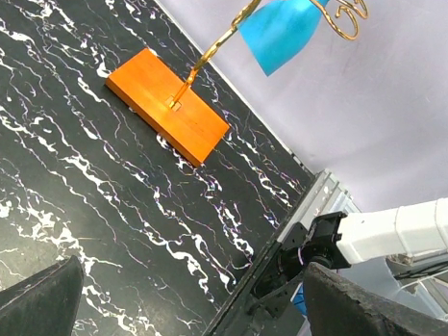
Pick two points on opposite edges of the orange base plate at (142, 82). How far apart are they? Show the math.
Physical size ≈ 20.8 cm
Edges: (124, 65), (214, 146)
Size in the image = sqrt((214 - 124)^2 + (146 - 65)^2) = 121 px
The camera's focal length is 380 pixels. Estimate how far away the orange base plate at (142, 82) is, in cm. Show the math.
Depth = focal length * physical size / size in the image = 380 * 20.8 / 121 = 65.3 cm
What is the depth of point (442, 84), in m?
0.625
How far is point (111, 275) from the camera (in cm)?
52.0
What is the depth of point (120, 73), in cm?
63.1
